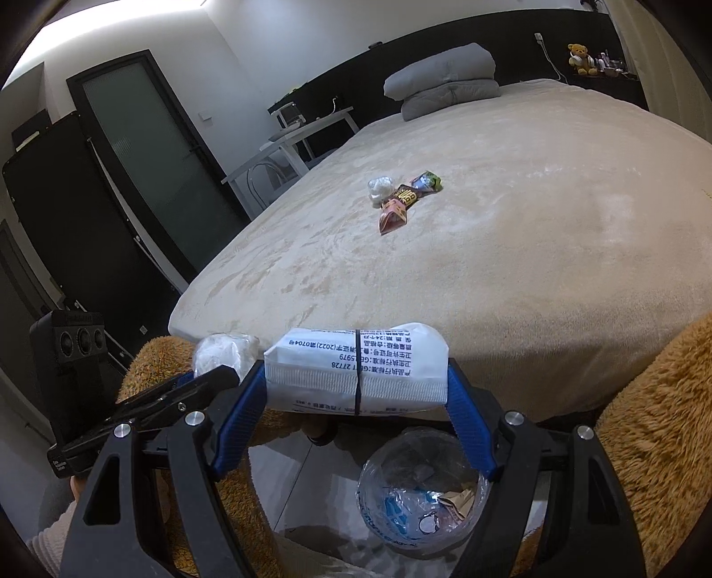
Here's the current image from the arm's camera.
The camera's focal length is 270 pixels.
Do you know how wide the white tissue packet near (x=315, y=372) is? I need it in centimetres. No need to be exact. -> 3 cm
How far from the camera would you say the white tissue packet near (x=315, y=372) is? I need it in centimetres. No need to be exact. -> 10 cm
